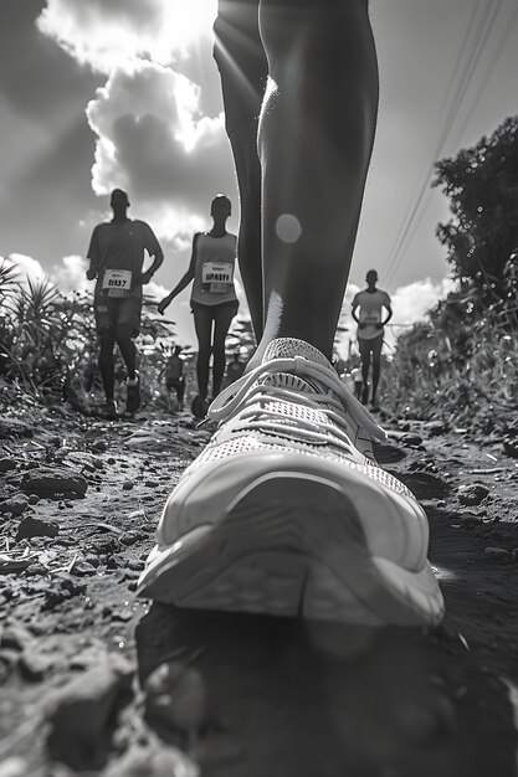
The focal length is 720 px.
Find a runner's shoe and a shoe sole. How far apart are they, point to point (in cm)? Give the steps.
Runner's shoe: at (295, 508), depth ≈ 27.6 cm
Shoe sole: at (292, 562), depth ≈ 27.5 cm
Gap across the image ≈ 2.1 cm
Depth gap = 27.6 − 27.5 = 0.1 cm
Total distance = √(gap across the image² + depth gap²) = √(2.1² + 0.1²) = 2.1 cm
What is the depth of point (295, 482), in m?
0.28
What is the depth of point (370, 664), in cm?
27.4
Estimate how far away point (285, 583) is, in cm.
27.5
